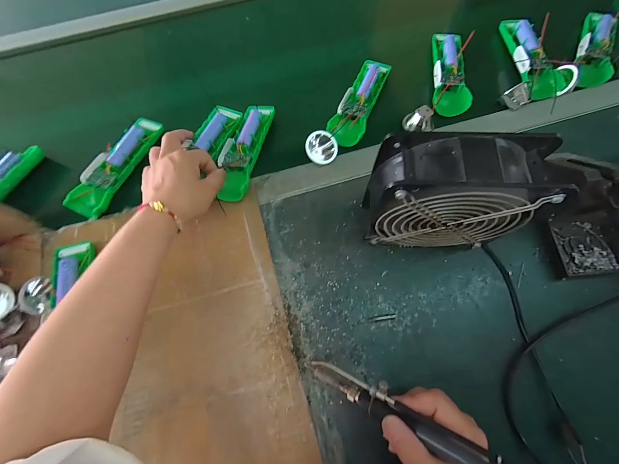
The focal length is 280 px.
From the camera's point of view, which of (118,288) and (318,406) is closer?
(118,288)

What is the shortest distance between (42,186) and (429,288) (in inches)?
21.68

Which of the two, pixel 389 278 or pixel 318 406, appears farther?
pixel 389 278

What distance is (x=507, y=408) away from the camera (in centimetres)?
29.4

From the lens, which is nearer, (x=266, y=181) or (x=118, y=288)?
(x=118, y=288)

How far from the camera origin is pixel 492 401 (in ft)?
0.97

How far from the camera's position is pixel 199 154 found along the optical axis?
0.33 metres

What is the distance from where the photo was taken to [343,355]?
1.034ft

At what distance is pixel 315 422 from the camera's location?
0.29 meters

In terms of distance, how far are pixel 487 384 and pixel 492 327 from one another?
2.36 inches

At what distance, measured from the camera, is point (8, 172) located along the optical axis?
0.37m

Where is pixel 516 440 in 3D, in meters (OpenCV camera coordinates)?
(0.201, 0.203, 0.277)

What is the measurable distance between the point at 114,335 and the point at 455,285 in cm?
34.4

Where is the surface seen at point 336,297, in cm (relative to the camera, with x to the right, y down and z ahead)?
(3.1, 7.8, 33.6)

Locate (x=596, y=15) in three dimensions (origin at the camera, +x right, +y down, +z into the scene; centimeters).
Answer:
(38.6, -29.2, 38.3)

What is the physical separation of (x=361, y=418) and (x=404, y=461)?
65mm

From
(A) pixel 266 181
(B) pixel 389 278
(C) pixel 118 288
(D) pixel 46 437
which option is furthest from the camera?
(A) pixel 266 181

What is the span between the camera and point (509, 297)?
32.7 cm

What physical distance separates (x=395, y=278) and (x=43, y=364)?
31.8cm

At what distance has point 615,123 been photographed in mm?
363

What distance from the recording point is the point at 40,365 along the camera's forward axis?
0.601 ft

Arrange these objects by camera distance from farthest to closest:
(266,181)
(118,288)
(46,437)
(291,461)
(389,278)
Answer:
(266,181)
(389,278)
(291,461)
(118,288)
(46,437)
